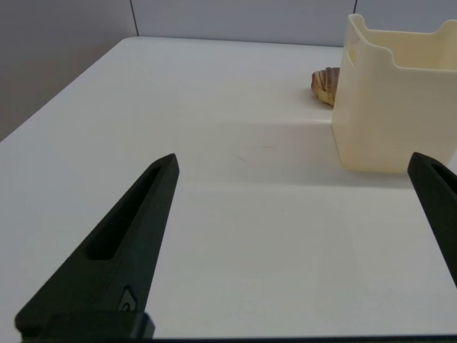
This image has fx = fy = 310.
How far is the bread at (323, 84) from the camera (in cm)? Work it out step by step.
Actual span ≈ 4.4 cm
Edge pixels: (321, 101), (326, 67)
Span in the image = √((326 - 321)² + (101 - 67)²) = 34 px
Distance = focal length · actual span / span in the image = 310 · 4.4 / 34 = 40.1 cm
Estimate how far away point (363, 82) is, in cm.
24.9
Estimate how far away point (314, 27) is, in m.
0.580
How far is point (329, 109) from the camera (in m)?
0.407
